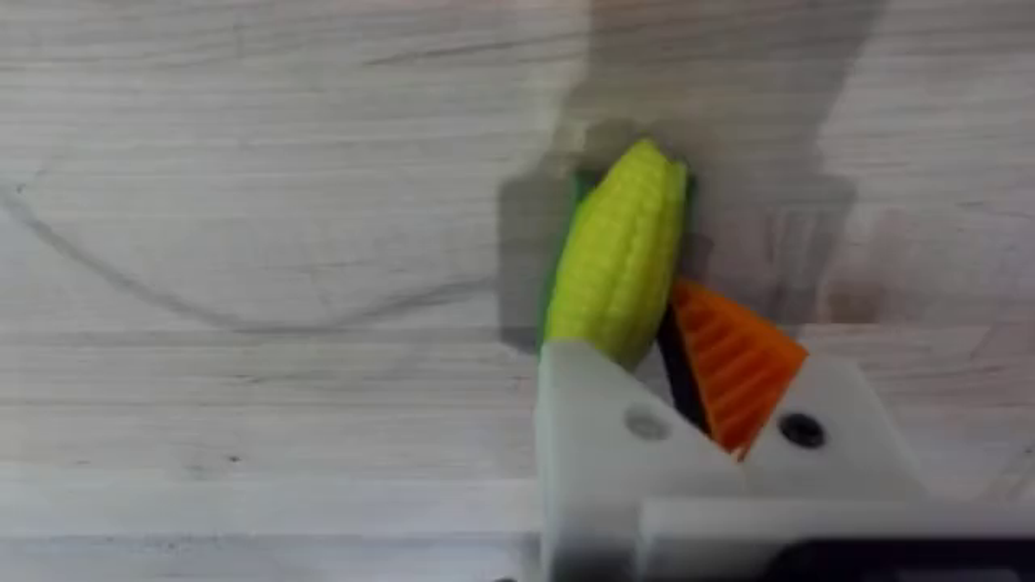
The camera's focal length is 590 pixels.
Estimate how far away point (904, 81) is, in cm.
16.3
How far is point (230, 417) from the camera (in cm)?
23.8
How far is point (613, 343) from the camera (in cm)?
18.4
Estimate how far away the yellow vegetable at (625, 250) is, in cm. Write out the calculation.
Actual span ≈ 3.5 cm
Endpoints: (568, 233), (675, 266)
Apparent span = √((675 - 568)² + (266 - 233)²) = 112 px
Depth = focal length · actual span / apparent span = 590 · 3.5 / 112 = 18.4 cm
